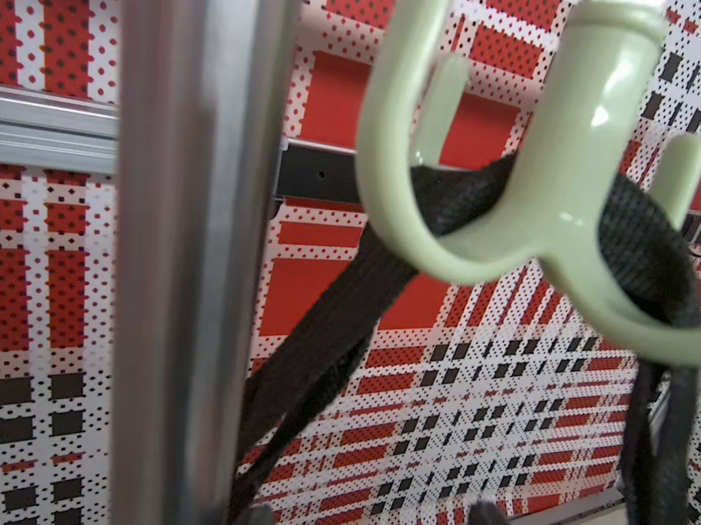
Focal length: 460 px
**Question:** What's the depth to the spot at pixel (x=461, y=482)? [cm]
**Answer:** 64.7 centimetres, roughly.

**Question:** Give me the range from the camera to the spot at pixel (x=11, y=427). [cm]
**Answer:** 33.1 centimetres or so.

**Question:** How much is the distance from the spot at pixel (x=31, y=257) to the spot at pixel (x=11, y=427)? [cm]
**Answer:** About 12.9 centimetres apart.

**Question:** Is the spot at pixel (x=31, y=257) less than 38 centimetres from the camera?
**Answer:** yes

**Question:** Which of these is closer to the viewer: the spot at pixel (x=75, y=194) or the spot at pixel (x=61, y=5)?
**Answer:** It's the spot at pixel (x=61, y=5).

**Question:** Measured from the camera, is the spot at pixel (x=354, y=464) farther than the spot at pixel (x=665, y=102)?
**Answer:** yes

